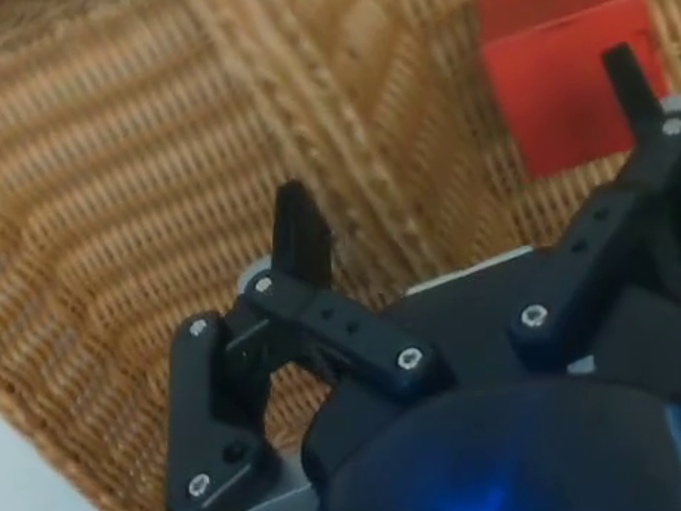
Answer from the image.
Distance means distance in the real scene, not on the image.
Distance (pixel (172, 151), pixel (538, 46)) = 165 mm.
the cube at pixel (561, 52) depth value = 266 mm.
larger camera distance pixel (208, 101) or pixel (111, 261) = Pixel (111, 261).
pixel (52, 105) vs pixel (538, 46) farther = Pixel (52, 105).
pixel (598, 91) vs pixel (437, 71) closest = Pixel (598, 91).
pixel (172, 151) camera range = 370 mm.
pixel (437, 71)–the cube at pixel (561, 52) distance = 74 mm.
